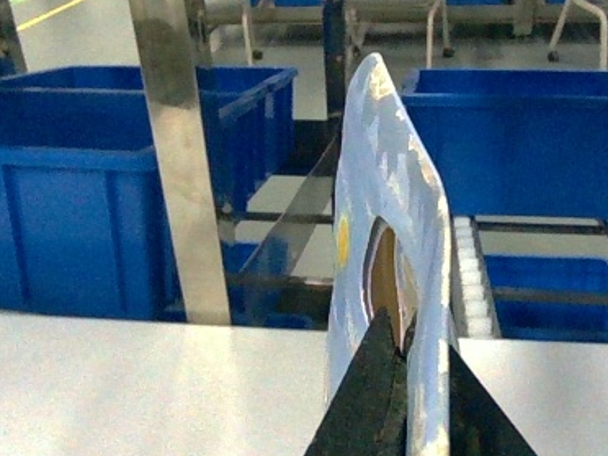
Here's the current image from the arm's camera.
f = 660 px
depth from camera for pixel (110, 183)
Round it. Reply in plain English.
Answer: Pixel (110, 183) sits 59 cm from the camera.
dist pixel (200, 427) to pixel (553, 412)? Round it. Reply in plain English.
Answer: Going straight from pixel (200, 427) to pixel (553, 412) covers 24 cm.
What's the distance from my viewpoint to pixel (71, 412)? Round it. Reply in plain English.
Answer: Measured from the camera, pixel (71, 412) is 48 cm away.
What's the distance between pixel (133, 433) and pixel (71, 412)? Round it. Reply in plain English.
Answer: The 3D distance between pixel (133, 433) and pixel (71, 412) comes to 5 cm.
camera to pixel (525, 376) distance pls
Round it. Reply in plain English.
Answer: Measured from the camera, pixel (525, 376) is 47 cm away.
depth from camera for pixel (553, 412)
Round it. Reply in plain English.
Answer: In this image, the depth of pixel (553, 412) is roughly 44 cm.
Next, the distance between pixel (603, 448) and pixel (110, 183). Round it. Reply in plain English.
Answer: Measured in 3D, the distance from pixel (603, 448) to pixel (110, 183) is 44 cm.
